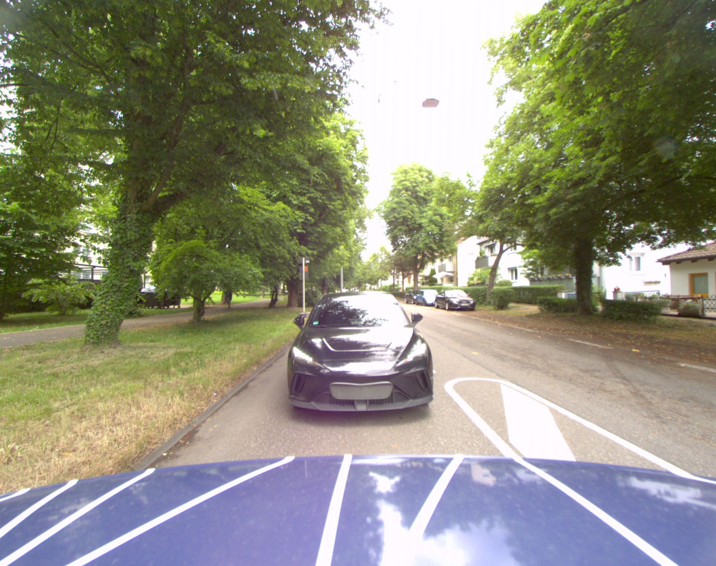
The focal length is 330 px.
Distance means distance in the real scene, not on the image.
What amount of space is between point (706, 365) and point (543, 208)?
579cm

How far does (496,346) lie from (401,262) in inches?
1582

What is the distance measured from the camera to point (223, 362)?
666 cm

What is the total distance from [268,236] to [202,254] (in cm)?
558

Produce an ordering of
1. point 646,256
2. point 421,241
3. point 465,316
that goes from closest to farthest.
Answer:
point 465,316 → point 646,256 → point 421,241

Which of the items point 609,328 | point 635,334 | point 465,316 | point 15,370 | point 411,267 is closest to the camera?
point 15,370

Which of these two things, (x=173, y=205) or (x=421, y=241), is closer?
(x=173, y=205)

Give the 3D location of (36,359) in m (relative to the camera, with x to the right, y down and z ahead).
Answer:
(-6.86, 1.64, 6.80)

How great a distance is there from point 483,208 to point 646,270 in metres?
15.8

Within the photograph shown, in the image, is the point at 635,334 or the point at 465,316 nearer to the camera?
the point at 635,334

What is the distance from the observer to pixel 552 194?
10.3 m

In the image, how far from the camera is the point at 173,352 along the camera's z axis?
24.3 ft

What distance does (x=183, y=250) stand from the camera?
9716 millimetres

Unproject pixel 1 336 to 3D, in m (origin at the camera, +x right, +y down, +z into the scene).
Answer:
(-10.64, 1.58, 9.47)

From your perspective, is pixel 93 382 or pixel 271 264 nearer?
pixel 93 382

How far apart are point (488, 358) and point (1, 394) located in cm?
844

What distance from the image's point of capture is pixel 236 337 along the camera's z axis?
32.2 feet

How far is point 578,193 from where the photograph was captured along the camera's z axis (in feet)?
31.5

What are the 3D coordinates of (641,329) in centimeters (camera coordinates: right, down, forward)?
(934, 154, 1111)

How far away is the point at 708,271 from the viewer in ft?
52.7

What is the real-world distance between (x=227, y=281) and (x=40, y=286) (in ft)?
36.8

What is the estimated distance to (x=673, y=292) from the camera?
57.9 feet

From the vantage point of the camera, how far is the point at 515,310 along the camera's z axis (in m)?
20.9
